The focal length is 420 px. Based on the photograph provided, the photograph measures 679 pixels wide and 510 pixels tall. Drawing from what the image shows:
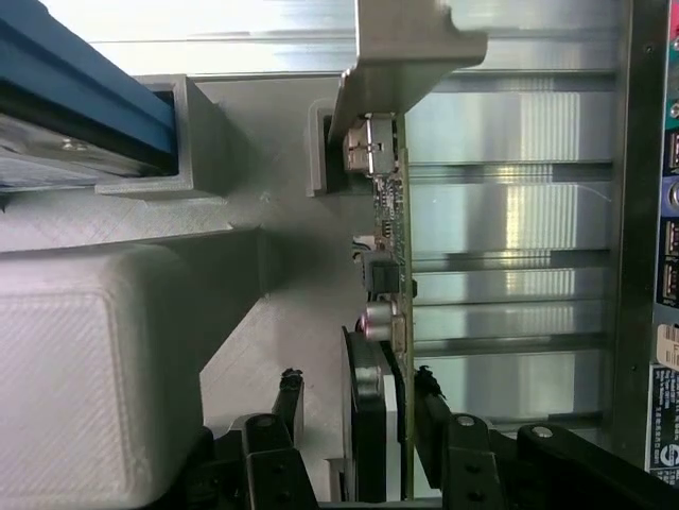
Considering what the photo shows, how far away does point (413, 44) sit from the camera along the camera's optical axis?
0.059 metres

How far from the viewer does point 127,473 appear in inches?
1.73

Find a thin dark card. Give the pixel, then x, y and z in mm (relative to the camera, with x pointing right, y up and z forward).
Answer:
(392, 265), at (14, -1, 111)

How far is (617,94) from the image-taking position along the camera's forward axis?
177 mm

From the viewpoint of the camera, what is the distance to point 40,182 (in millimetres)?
155

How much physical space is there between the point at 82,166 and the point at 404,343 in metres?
0.102

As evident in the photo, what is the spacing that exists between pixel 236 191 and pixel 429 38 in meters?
0.133

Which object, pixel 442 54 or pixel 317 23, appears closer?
pixel 442 54

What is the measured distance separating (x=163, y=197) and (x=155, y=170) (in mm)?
26

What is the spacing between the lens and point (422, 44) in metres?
0.059

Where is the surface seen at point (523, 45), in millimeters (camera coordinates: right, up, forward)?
(81, 94, 181)

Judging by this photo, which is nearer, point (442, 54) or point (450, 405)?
point (442, 54)

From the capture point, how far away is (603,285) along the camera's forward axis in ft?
0.633

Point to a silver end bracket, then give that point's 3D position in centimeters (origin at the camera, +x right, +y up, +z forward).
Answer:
(407, 52), at (1.0, 3.0, 5.9)

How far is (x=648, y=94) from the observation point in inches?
6.58

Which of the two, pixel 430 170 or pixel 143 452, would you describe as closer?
pixel 143 452

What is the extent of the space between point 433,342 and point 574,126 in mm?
116

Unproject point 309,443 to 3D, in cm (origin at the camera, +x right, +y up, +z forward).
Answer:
(-1.4, -8.4, 19.2)

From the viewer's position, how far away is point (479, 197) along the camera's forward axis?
0.188 m
